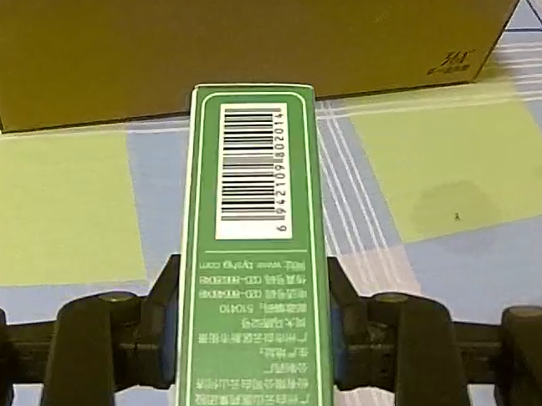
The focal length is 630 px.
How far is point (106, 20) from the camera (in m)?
0.306
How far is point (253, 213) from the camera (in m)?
0.129
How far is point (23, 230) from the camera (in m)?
0.317
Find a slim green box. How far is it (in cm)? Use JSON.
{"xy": [253, 359], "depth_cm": 10.8}
